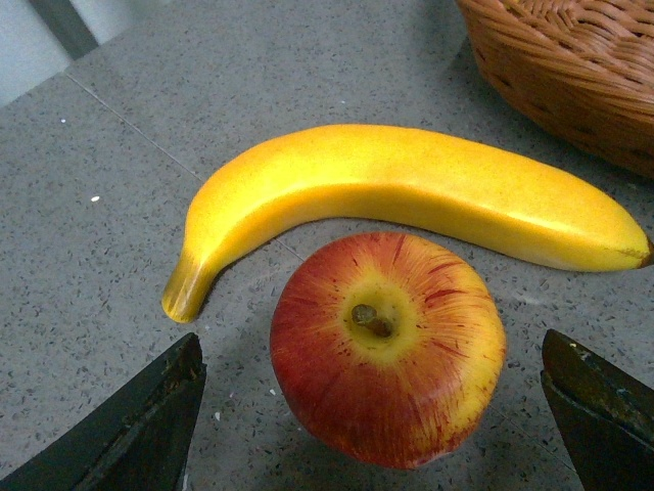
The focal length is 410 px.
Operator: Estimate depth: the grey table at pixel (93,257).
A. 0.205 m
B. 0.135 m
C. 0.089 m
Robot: A. 0.205 m
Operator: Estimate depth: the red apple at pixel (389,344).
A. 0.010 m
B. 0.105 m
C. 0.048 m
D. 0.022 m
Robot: B. 0.105 m
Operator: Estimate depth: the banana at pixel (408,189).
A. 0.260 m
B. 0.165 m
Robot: B. 0.165 m
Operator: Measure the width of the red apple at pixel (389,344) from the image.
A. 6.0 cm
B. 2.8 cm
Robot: A. 6.0 cm
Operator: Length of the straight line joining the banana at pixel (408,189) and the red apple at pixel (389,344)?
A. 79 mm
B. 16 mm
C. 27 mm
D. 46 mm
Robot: A. 79 mm
